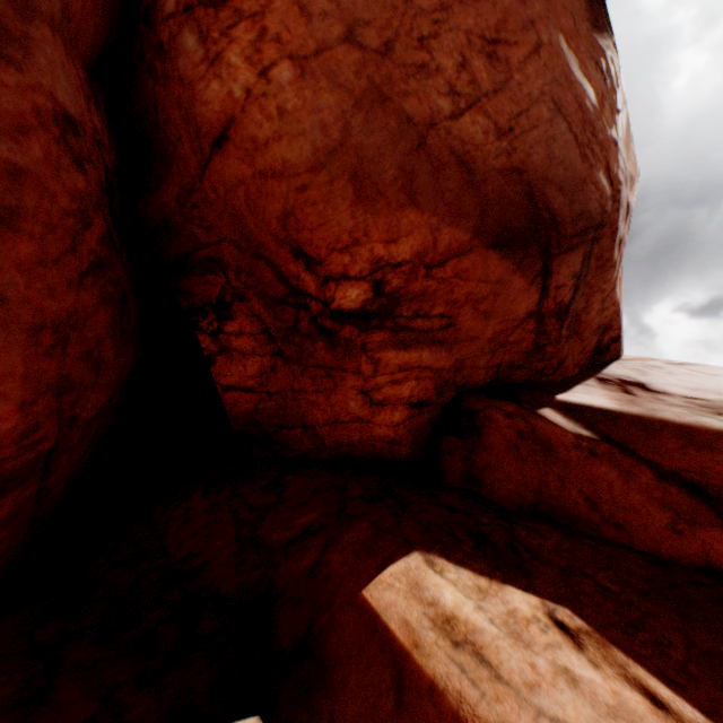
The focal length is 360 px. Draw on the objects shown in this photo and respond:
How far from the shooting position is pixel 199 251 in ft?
19.7

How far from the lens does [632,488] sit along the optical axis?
5.43m

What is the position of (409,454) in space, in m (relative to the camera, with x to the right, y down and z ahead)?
(0.92, 1.78, 6.91)

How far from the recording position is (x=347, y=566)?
4406mm

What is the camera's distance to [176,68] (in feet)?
17.0

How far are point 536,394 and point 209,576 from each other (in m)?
6.26

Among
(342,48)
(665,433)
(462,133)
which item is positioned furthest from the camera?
(665,433)

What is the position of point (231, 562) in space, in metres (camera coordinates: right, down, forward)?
(-1.79, 2.76, 4.97)

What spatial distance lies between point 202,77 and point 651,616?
8.89 metres

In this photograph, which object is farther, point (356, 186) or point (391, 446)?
point (391, 446)

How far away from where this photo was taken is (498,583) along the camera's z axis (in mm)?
4445

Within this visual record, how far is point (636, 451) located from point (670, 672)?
2.93 metres

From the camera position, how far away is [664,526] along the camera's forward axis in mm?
5184

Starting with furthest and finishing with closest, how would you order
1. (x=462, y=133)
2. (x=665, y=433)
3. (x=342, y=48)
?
(x=665, y=433) > (x=462, y=133) > (x=342, y=48)

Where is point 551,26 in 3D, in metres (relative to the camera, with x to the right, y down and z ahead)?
(3.24, -5.69, 6.14)

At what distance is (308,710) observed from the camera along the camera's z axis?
3535mm

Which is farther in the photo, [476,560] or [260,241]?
[260,241]

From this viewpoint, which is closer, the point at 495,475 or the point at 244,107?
the point at 244,107

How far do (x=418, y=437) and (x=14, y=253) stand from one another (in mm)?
6129

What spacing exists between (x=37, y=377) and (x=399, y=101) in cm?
557

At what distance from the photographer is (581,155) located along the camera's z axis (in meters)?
6.02

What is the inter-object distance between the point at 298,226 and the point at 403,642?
524 cm

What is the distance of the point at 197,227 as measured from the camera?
19.4 feet
